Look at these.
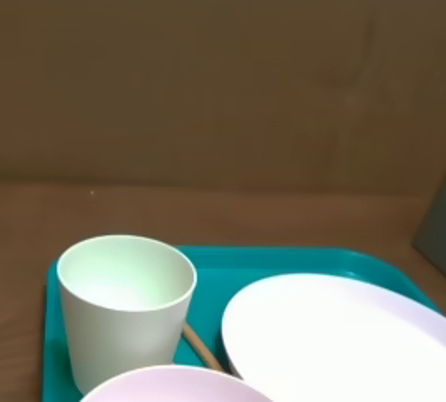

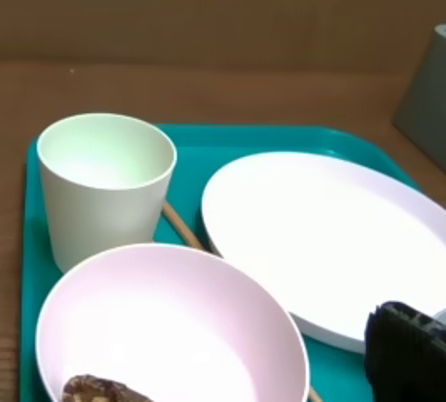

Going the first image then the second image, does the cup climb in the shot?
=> Yes
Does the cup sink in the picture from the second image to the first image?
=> Yes
